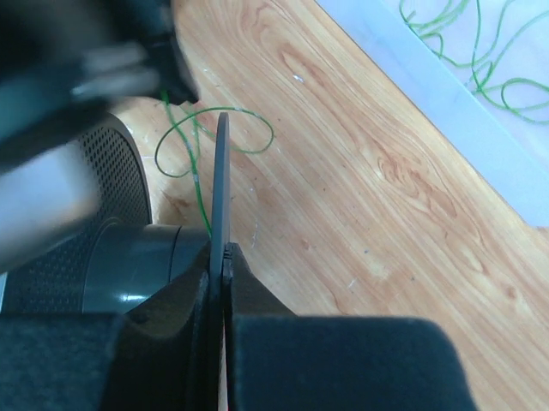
Pixel <246, 237> is how far from the camera? In mm, please.
308 mm.

Pixel <250, 128> is how far from the camera? In mm, please.
315 mm.

Pixel <446, 267> is how far from the camera? In mm, please.
330 mm.

